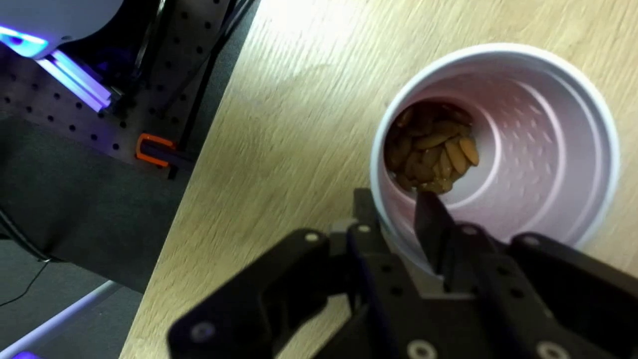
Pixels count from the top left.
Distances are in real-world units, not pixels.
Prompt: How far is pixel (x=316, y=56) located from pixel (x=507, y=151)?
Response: 14.8 centimetres or so.

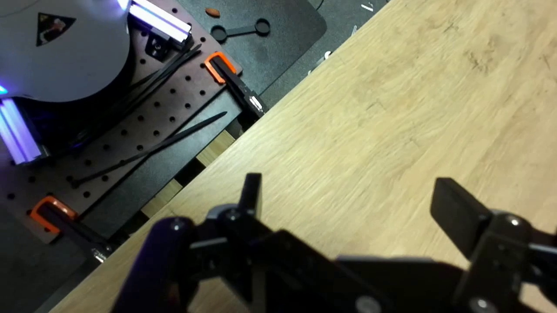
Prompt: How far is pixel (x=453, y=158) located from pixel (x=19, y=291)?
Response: 54.2 centimetres or so.

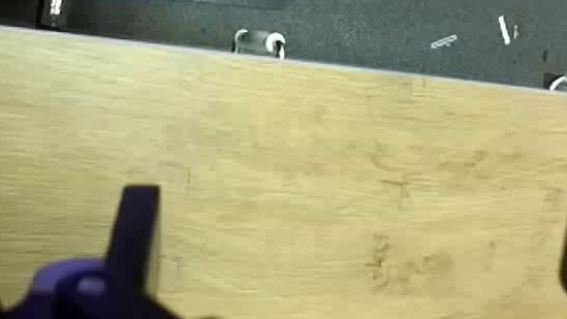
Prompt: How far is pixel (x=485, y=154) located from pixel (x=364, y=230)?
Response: 10.4 centimetres or so.

